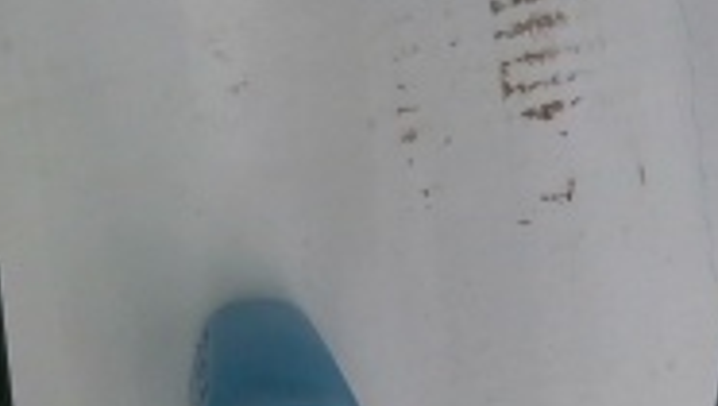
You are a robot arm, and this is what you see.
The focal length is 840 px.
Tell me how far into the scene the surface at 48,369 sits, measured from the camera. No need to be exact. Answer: 31 cm.
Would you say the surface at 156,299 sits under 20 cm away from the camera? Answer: Nope.
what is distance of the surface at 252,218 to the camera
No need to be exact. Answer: 32 cm.
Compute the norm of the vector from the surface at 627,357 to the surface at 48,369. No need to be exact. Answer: 23 cm.
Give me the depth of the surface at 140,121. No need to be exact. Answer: 31 cm.
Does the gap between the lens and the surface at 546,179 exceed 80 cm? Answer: Nope.
